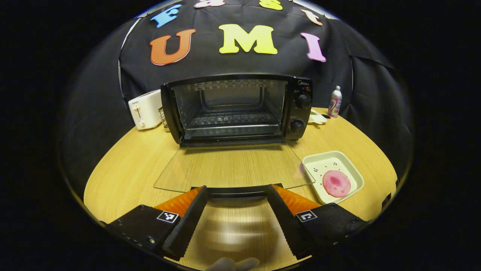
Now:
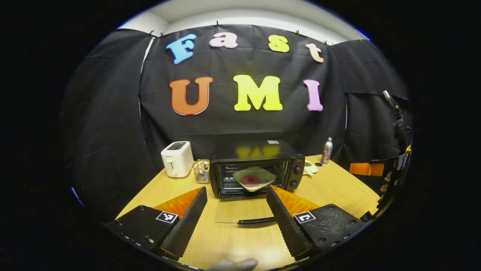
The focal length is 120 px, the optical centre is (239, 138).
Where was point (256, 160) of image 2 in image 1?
[229, 75]
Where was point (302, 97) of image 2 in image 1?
[300, 46]
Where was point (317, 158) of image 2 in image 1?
[323, 111]
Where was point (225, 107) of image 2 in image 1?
[208, 51]
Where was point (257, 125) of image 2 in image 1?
[247, 67]
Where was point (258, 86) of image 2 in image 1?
[248, 32]
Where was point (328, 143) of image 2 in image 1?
[336, 92]
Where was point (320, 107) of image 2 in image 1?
[322, 59]
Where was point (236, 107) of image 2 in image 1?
[221, 50]
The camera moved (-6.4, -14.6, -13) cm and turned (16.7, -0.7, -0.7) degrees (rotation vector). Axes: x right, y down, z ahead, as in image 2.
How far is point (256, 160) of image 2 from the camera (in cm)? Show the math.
In image 1: (229, 75)
Lens distortion: too large to triangulate
Depth: about 35.5 cm
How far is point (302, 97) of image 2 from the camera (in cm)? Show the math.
In image 1: (300, 46)
Lens distortion: too large to triangulate
Depth: about 73.5 cm
